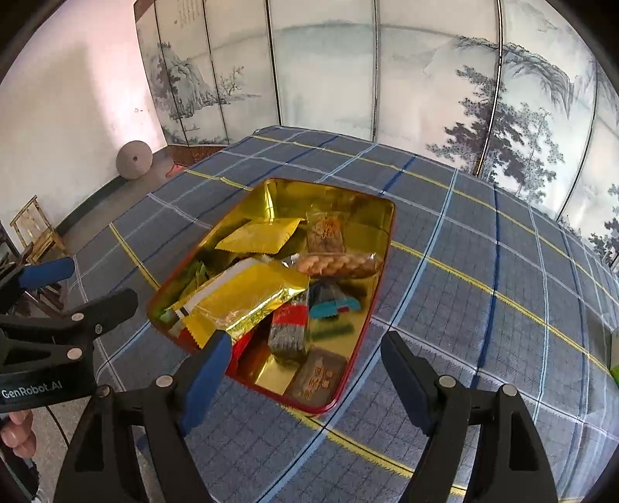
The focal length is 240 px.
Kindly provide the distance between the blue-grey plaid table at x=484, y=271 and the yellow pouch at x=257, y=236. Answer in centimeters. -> About 28.3 centimeters, straight-line.
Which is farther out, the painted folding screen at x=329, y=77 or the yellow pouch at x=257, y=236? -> The painted folding screen is further.
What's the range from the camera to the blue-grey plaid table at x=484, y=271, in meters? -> Maybe 0.243 meters.
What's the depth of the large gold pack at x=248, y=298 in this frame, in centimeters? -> 17.6 centimeters.
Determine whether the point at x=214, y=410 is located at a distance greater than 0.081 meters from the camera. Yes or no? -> Yes.
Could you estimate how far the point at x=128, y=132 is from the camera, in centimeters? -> I'd estimate 186.5 centimeters.
